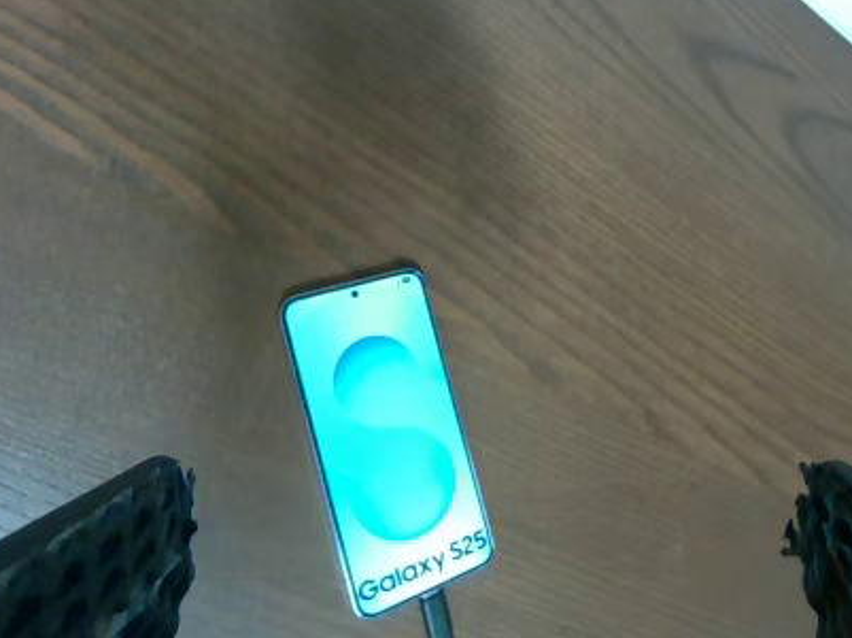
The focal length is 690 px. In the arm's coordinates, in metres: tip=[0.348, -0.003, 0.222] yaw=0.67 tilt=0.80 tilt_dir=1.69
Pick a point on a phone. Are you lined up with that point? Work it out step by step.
Phone: pixel (389, 439)
Going straight down, the gripper lands at: (233, 430)
Error right in the image ≈ 0.067 m
Error up in the image ≈ -0.004 m
Image right, in the arm's axes = (cos(yaw), sin(yaw)) = (cos(0.67), sin(0.67)) = (0.784, 0.621)
Image up, in the arm's axes = (-sin(yaw), cos(yaw)) = (-0.621, 0.784)
Move = error right × image right + error up × image up = 0.067 × (0.784, 0.621) + (-0.004) × (-0.621, 0.784) = (0.055, 0.038) m
Target = tip + move = (0.348, -0.003) + (0.055, 0.038) = (0.403, 0.035) m
Length of the move = √(0.055² + 0.038²) = 0.067 m
Lined up (within 0.02 m)? 0.067 ≥ 0.02, so no
